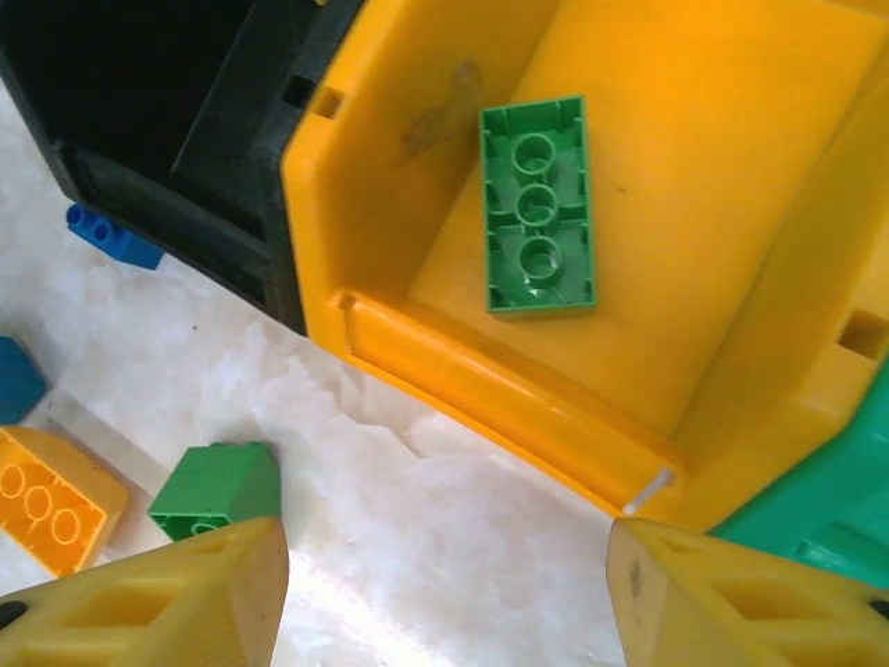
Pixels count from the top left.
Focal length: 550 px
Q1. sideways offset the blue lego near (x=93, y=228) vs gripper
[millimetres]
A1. Best guess: 138 mm left.

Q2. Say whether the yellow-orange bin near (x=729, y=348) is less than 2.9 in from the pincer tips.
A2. nope

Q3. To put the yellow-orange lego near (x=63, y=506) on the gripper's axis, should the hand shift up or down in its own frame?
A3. Shift down.

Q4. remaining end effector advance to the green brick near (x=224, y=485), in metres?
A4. Roughly 0.075 m.

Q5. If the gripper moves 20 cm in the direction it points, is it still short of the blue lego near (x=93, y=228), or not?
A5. nope

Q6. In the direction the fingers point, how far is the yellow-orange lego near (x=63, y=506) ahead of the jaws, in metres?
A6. Approx. 0.087 m.

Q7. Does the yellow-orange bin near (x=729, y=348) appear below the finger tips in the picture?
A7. Nope.

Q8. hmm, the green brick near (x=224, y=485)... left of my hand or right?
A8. Left!

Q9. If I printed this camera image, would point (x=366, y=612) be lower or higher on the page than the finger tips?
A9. In the camera image, point (x=366, y=612) appears lower than the finger tips.

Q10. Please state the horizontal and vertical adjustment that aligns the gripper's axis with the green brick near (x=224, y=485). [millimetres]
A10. Go 74 mm left and 51 mm down.

